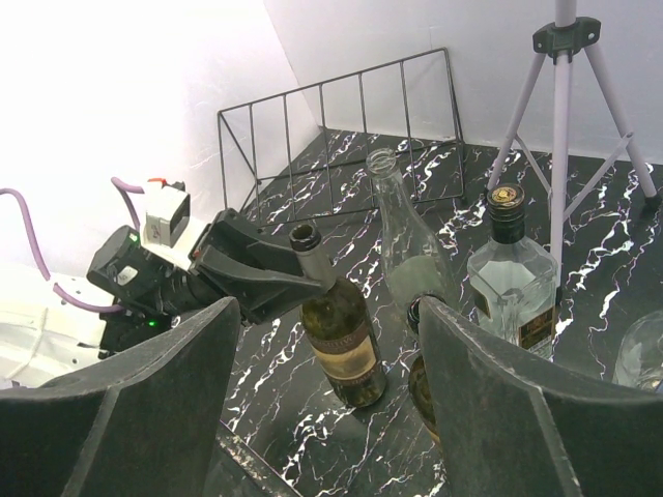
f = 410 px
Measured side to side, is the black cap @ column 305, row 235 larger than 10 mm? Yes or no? Yes
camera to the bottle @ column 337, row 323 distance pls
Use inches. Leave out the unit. 16.2
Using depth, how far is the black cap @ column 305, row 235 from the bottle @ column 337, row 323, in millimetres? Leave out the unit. 101
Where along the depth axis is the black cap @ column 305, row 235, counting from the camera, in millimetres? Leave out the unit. 370
